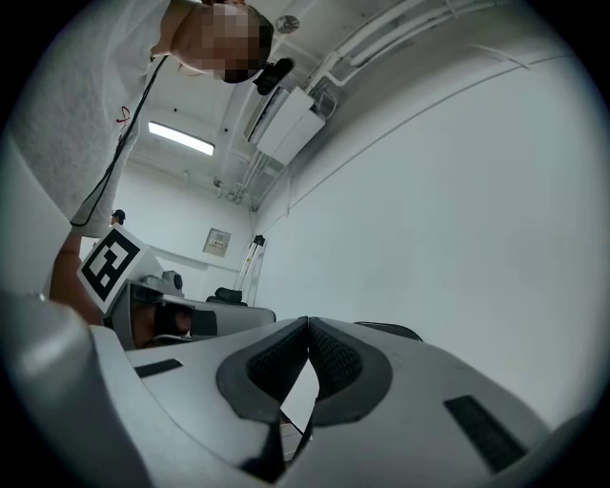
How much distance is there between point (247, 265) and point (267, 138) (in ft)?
5.636

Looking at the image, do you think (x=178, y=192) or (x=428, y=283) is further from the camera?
(x=178, y=192)

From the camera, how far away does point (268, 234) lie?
220.3cm

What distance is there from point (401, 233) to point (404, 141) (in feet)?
2.042

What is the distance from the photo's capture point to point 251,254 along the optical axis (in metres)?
2.004

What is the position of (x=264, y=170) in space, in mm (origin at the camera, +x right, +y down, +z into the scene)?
(-758, -1353, 2352)

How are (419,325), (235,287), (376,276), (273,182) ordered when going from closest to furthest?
(419,325), (376,276), (235,287), (273,182)

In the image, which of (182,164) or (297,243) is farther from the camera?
(182,164)

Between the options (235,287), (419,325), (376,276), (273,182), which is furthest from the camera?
(273,182)

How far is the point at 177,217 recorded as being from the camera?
2341mm

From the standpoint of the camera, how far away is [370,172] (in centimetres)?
86.5

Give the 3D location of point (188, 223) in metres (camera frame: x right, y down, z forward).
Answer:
(-2.427, -0.457, 2.452)

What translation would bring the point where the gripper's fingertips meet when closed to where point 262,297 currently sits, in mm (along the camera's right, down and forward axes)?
(-542, 592, 1582)

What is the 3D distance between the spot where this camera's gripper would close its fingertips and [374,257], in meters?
0.677

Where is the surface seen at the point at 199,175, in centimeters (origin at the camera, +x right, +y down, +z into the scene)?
(-229.1, -149.7, 249.3)

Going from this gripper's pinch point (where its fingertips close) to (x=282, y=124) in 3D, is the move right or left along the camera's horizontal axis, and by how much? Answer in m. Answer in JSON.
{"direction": "left", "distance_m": 0.277}

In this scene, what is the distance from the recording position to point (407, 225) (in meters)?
0.585

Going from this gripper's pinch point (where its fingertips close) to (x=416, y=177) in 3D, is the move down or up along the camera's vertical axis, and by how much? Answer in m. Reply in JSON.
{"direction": "up", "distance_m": 0.397}

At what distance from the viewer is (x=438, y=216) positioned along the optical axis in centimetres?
47.2

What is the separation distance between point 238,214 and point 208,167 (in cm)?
122.6

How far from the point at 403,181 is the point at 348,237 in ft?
1.479

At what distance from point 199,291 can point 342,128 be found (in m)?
3.482

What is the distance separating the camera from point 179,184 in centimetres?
244.6

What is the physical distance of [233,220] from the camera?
9.932 feet

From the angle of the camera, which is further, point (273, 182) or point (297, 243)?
point (273, 182)

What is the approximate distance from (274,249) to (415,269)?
157.8cm

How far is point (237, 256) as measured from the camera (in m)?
2.886
